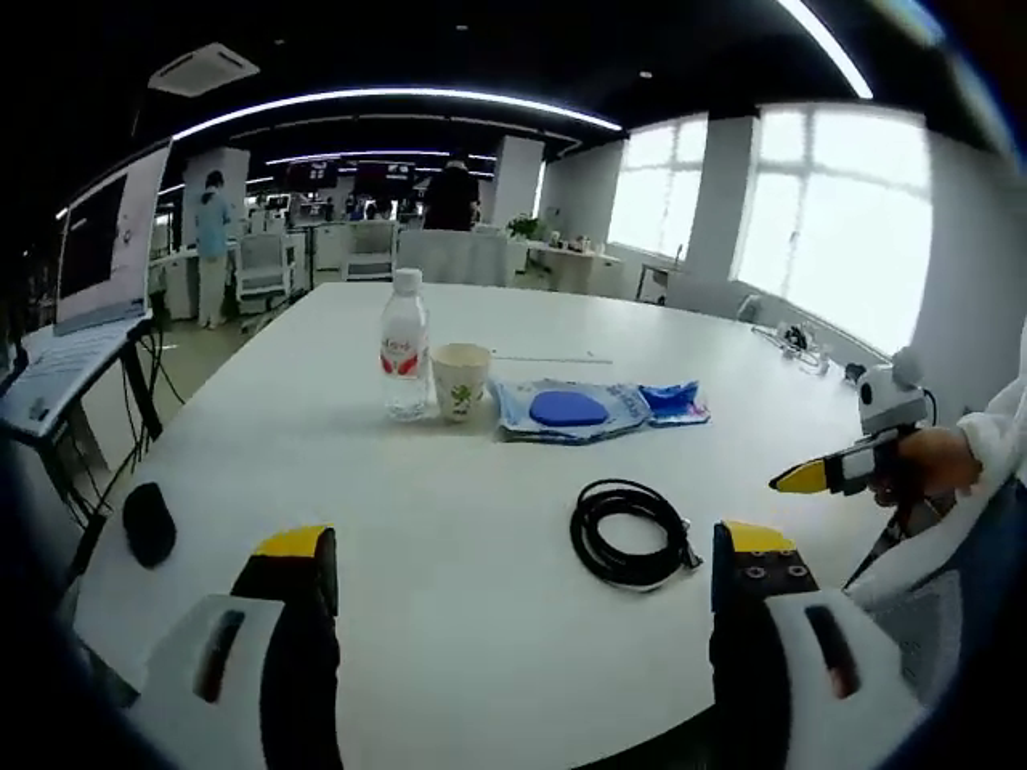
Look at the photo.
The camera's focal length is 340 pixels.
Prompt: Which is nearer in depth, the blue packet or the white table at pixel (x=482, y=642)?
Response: the white table

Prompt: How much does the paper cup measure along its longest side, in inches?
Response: 3.8in

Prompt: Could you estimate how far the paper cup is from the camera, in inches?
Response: 14.6in

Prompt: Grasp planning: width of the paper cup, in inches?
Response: 2.3in

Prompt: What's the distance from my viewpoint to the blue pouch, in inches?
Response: 17.6in

